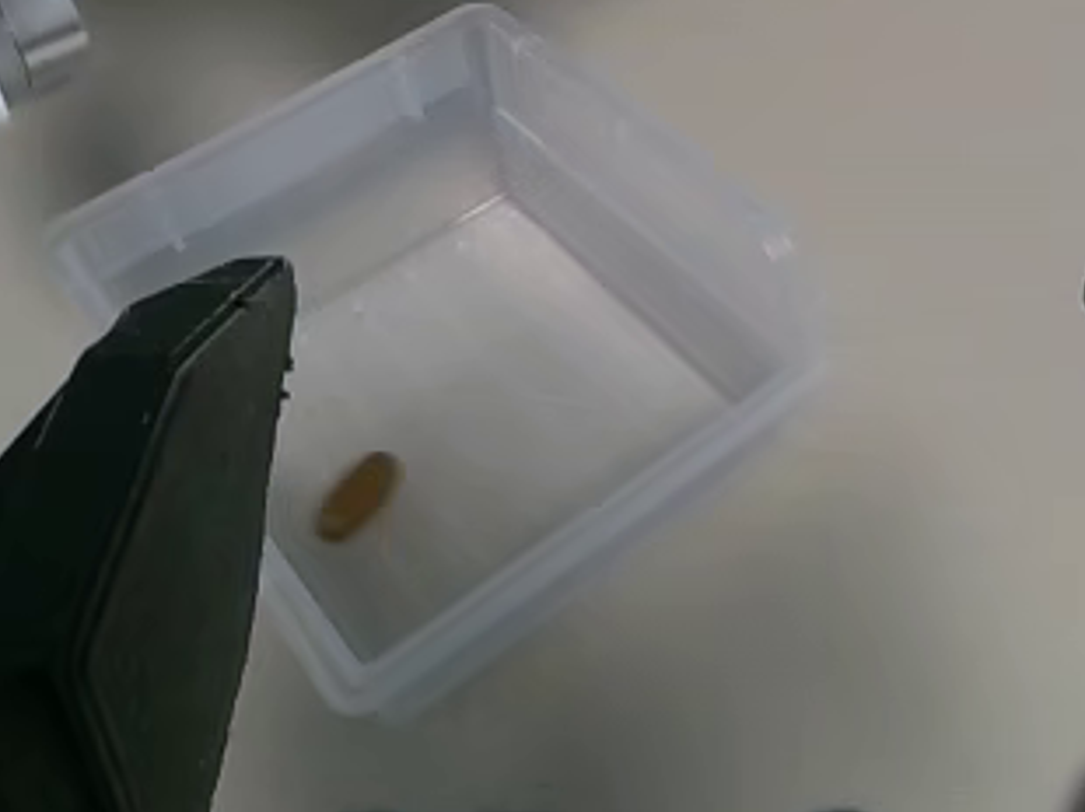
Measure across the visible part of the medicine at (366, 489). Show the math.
Physical size ≈ 2.0 cm
Opposite edges: (320, 537), (396, 460)
Apparent size = √((396 - 320)² + (537 - 460)²) = 108 px
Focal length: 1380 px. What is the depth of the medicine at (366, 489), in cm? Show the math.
Distance = focal length · physical size / apparent size = 1380 · 2.0 / 108 = 25.6 cm
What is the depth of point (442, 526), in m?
0.250
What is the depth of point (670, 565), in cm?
23.5
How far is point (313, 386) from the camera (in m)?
0.277
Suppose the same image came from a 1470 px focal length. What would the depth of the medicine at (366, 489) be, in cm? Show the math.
Distance = focal length · physical size / apparent size = 1470 · 2.0 / 108 = 27.2 cm
